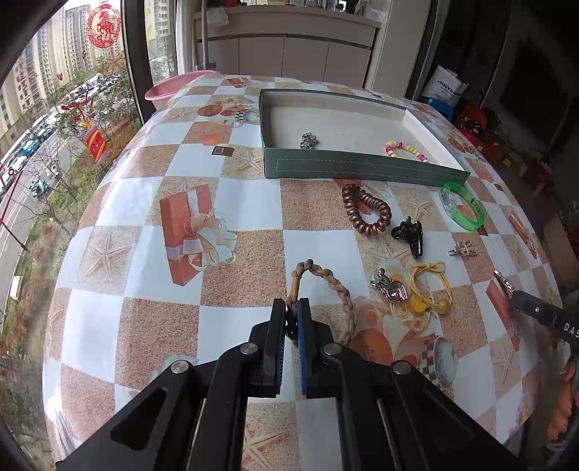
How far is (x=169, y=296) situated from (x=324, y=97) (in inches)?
15.00

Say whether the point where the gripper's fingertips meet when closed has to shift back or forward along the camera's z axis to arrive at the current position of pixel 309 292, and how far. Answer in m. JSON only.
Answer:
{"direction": "forward", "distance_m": 0.031}

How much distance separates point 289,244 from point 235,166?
115mm

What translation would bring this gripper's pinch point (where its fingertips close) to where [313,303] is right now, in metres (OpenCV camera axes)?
(0.016, 0.005, 0.026)

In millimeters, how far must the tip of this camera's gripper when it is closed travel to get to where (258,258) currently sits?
55

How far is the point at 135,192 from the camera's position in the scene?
18.5 cm

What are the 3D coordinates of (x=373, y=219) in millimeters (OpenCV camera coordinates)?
(80, -27, 207)

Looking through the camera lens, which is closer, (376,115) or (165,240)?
(165,240)

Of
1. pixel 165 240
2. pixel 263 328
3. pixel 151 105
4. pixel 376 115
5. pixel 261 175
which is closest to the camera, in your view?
pixel 263 328

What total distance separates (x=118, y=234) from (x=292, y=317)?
16.8 centimetres

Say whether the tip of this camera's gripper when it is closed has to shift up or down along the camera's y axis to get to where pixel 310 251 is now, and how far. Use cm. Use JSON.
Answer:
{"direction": "up", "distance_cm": 3.1}

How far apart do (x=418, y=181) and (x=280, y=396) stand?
0.906 ft

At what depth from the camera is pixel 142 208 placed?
17.6 centimetres

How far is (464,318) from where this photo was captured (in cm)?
15.4

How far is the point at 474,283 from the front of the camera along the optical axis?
0.576ft

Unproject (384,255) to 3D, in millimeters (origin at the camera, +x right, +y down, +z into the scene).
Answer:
(82, 7, 185)

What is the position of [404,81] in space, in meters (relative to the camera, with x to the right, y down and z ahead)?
(0.766, -1.132, 1.064)

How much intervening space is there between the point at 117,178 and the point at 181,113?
0.560 feet

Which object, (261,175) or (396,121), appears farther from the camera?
(396,121)

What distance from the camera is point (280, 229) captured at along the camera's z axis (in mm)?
188

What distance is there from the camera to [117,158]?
0.726 feet

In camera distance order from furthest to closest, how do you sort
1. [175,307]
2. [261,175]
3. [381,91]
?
[381,91] → [261,175] → [175,307]

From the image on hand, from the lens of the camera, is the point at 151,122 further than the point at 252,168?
Yes

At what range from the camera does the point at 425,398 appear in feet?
0.162

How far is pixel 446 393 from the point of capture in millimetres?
118

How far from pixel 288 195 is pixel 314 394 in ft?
0.585

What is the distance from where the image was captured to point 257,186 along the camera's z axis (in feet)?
0.708
